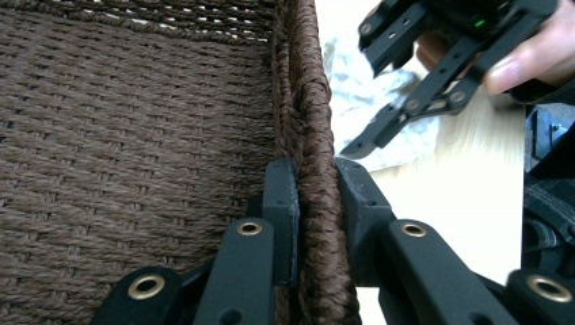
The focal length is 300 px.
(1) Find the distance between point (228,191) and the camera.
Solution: Estimated at 20 cm.
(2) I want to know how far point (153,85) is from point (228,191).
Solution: Estimated: 11 cm.
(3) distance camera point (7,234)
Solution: Estimated at 17 cm.
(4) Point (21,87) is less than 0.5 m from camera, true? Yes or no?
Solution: Yes
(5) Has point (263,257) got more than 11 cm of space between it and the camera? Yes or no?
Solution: No
